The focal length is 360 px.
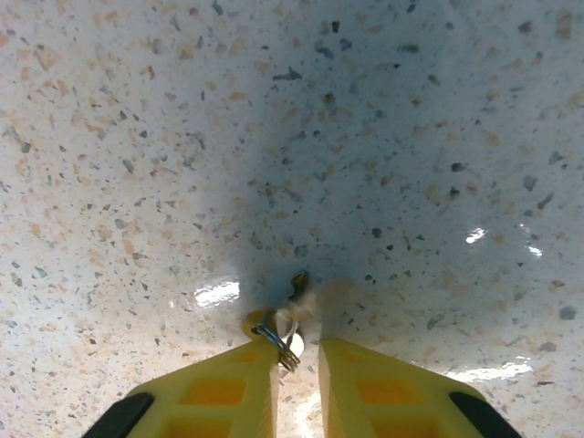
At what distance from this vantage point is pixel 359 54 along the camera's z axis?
0.07 meters

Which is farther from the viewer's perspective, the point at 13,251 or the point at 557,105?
the point at 13,251

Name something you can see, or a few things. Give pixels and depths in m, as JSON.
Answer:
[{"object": "key", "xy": [292, 315], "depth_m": 0.092}]

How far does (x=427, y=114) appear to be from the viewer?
6.8cm

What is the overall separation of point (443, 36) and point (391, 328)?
0.07 m

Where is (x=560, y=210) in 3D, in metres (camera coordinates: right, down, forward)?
(0.054, -0.002, 0.071)

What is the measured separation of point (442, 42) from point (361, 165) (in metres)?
0.03

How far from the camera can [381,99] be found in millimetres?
68

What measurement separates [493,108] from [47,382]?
0.15 m

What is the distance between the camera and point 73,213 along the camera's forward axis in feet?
0.29

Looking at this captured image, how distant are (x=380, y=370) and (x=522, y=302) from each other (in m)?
0.04

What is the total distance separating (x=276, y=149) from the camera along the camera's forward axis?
75 millimetres

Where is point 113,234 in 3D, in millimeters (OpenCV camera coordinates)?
(-46, 3, 90)

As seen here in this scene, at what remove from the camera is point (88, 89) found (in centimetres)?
7.6

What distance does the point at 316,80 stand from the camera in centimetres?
6.9

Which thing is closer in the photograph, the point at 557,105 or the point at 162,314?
the point at 557,105

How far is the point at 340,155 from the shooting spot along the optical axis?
2.90 inches
